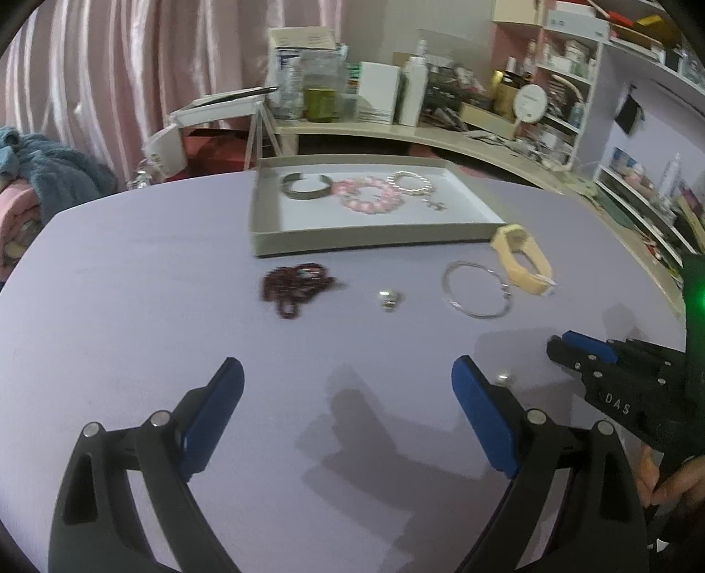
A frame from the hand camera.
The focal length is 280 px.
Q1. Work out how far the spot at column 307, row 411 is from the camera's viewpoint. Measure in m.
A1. Around 0.151 m.

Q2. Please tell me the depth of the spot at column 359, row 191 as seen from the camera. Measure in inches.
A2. Around 13.3 in.

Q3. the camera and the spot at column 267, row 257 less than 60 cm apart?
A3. Yes.

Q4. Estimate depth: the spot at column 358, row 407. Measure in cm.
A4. Around 15.7 cm.

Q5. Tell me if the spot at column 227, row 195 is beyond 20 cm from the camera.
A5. Yes.

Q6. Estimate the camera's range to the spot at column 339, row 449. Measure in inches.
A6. Around 5.4 in.

